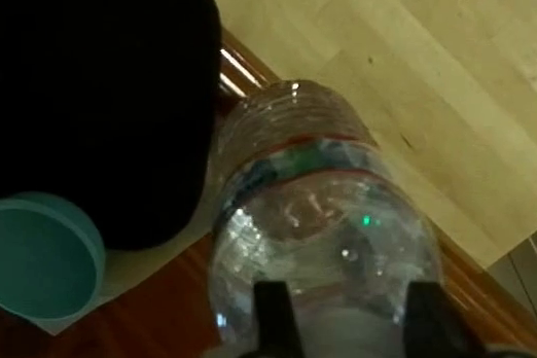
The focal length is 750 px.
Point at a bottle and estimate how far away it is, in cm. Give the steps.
Position in the image: (322, 230)
Endpoints: (211, 262), (439, 264)
Apparent size = √((439 - 211)² + (264 - 262)²) = 228 px
Physical size ≈ 5.8 cm
Distance = focal length × physical size / apparent size = 750 × 5.8 / 228 = 19.1 cm
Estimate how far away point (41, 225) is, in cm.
36.3
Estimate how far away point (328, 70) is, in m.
0.517
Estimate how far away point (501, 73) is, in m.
0.509
